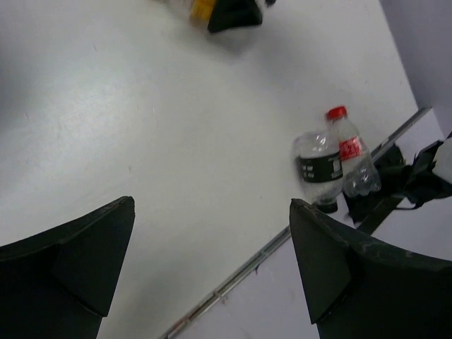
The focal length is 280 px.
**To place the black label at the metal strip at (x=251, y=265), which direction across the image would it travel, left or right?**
left

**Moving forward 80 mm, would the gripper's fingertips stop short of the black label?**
yes

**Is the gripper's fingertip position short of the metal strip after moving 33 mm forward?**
yes

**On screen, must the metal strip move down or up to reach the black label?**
up

